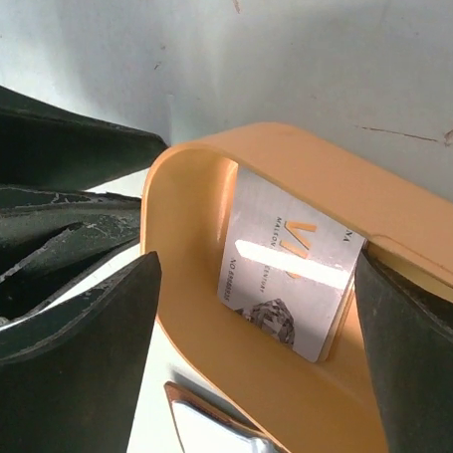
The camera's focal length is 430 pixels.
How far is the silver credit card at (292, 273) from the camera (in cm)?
17.3
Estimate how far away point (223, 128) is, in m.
0.178
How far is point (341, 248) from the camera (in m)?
0.150
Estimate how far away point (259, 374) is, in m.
0.176
